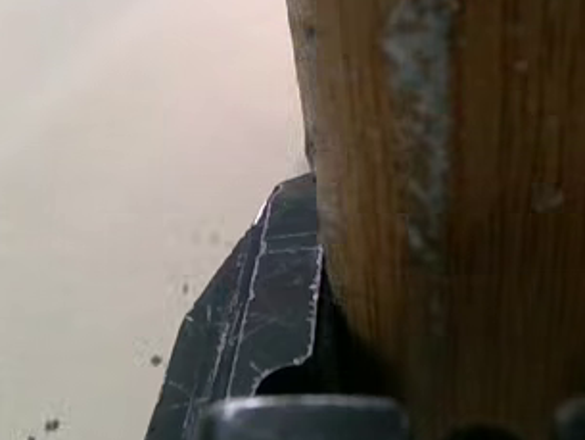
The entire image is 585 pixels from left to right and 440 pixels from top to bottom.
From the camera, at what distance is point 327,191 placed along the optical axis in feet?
0.20

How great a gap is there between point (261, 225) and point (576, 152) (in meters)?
0.04

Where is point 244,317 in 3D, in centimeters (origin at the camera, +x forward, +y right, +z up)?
(6.9, -0.4, -0.9)

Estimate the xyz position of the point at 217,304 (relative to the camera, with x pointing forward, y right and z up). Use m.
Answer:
(0.074, -0.007, -0.008)

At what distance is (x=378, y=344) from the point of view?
0.07 metres

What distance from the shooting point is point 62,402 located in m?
0.17

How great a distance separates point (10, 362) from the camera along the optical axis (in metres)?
0.19

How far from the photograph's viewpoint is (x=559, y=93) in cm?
5.8

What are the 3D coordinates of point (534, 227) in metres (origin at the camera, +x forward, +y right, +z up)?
(0.057, 0.019, -0.001)

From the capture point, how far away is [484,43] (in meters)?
0.06

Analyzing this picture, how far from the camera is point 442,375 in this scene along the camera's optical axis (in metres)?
0.07

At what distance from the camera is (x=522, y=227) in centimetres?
5.7

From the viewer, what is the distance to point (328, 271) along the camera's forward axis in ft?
0.23
